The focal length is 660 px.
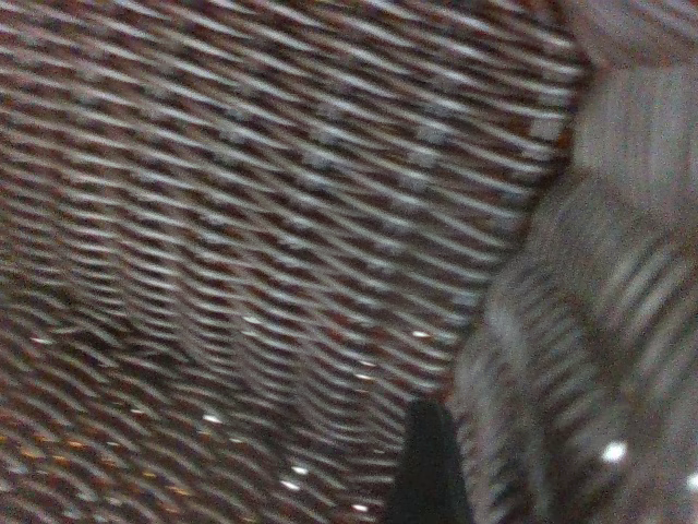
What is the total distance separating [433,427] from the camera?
108mm
